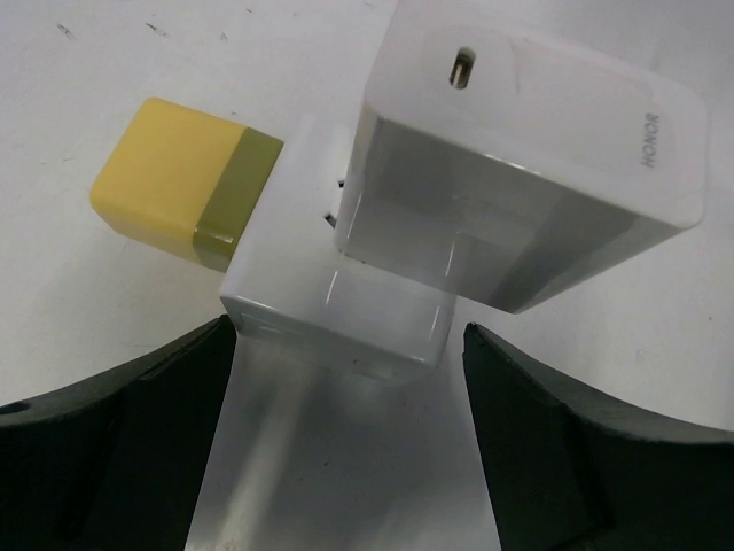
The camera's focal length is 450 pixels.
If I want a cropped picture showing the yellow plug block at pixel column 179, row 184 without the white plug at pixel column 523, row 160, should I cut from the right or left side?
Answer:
right
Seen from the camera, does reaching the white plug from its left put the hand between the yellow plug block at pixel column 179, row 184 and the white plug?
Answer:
yes
